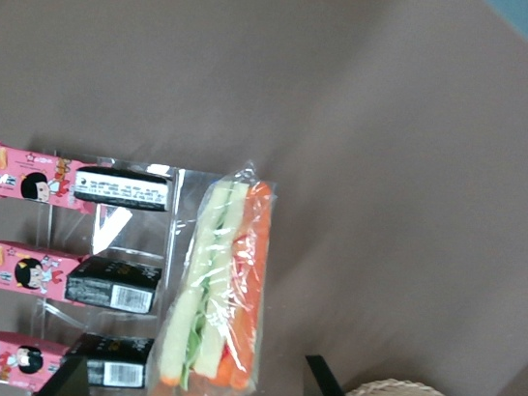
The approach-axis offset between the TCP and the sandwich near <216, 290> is 0.067 m.
